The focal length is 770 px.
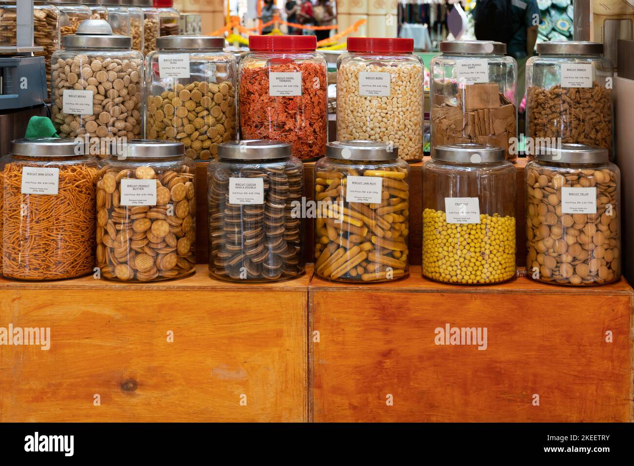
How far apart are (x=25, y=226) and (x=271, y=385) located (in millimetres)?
637

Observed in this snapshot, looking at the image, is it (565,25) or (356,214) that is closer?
(356,214)

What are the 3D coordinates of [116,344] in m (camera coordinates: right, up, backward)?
(-0.44, -0.24, -1.67)

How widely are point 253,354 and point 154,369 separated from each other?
0.72 feet

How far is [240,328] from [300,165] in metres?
0.39

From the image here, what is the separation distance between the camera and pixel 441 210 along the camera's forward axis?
1.67 metres

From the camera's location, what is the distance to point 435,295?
5.42 ft

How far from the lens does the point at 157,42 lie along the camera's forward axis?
1880 millimetres

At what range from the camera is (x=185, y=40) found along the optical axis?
1.84 m

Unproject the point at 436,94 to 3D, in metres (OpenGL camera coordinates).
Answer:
(0.29, 0.34, -1.90)

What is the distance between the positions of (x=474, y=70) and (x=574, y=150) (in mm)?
337

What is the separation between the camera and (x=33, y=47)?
1.96m

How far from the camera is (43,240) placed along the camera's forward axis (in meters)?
1.68

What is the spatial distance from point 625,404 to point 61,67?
4.91 feet

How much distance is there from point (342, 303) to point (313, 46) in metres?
0.64

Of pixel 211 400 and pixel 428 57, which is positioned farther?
pixel 428 57

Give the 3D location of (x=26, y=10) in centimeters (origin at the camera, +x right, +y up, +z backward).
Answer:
(-73, 56, -193)

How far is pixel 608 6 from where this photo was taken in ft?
6.67

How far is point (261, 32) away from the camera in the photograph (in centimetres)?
419

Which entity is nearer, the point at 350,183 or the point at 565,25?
the point at 350,183

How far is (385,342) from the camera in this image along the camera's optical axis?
1.66m
